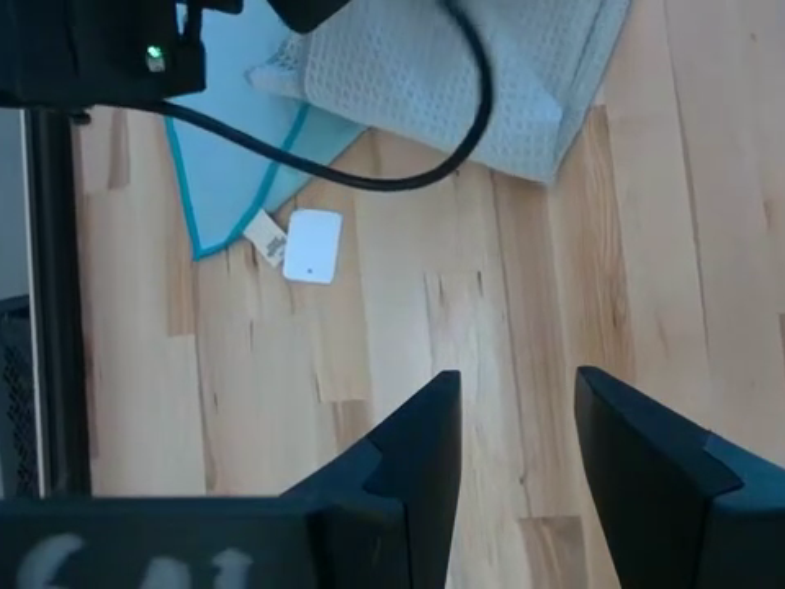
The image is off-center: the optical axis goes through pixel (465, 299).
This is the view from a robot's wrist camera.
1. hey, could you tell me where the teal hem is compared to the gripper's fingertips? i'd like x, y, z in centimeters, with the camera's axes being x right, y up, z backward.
(-20.2, 5.4, -27.4)
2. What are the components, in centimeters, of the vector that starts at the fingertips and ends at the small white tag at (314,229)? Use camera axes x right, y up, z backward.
(-11.6, 6.8, -26.1)
